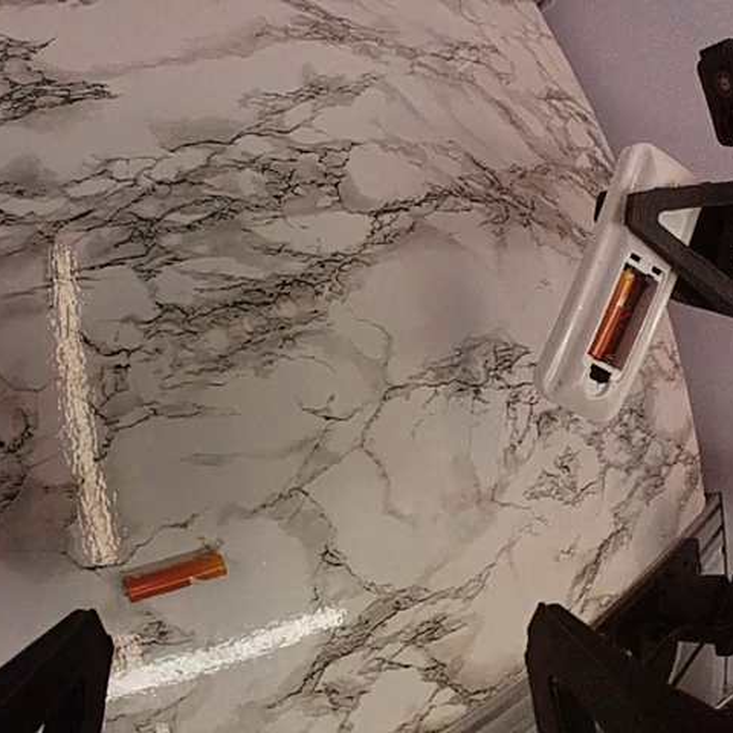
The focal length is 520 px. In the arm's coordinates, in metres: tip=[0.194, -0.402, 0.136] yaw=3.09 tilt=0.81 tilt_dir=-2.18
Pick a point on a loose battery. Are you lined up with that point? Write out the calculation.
Loose battery: pixel (174, 576)
Where the gripper would land if it went straight down: (177, 573)
Error right in the picture ~ -0.001 m
Error up in the picture ~ -0.001 m
Picture right, in the arm's axes = (cos(yaw), sin(yaw)) = (cos(3.09), sin(3.09)) = (-0.999, 0.052)
Picture up, in the arm's axes = (-sin(yaw), cos(yaw)) = (-0.052, -0.999)
Move = error right * picture right + error up * picture up = -0.001 * (-0.999, 0.052) + (-0.001) * (-0.052, -0.999) = (0.001, 0.001) m
New position = tip + move = (0.194, -0.402) + (0.001, 0.001) = (0.195, -0.401) m
Distance to move = sqrt(0.001**2 + 0.001**2) = 0.001 m
Lined up (within 0.02 m)? 0.001 < 0.02, so yes
